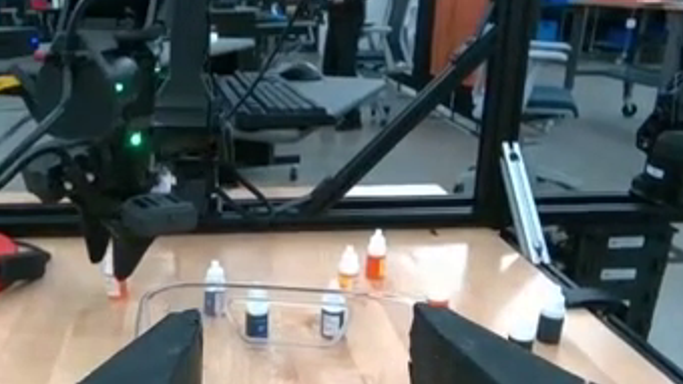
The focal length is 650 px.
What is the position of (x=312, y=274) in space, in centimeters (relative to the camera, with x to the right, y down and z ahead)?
(-3.1, 8.3, 65.5)

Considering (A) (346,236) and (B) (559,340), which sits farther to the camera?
(A) (346,236)

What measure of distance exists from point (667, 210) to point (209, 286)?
0.568 m

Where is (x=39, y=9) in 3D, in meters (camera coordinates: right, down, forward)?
(-0.615, -0.375, 1.256)

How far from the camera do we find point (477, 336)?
9.3 centimetres

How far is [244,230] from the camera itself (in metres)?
0.751

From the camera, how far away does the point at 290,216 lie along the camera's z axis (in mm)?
766

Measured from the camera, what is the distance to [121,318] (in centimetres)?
54.2

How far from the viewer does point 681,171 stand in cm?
83.1

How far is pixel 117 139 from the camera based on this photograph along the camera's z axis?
0.485 meters

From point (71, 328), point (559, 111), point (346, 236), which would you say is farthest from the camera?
point (559, 111)

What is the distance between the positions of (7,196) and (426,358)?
813 mm

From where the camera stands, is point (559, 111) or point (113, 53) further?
point (559, 111)

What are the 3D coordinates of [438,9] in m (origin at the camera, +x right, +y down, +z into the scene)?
(0.618, -1.200, 4.455)

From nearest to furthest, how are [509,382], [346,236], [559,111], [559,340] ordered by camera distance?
[509,382]
[559,340]
[346,236]
[559,111]

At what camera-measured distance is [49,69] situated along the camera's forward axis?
1.414 feet

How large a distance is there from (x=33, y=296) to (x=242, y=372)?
0.747 ft

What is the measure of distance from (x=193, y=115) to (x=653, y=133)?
21.66 inches

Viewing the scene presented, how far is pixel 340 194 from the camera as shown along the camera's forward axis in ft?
2.592

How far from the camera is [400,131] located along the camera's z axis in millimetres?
769

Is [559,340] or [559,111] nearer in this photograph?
[559,340]

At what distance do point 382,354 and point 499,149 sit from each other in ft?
1.134

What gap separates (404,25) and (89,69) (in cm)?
474.9
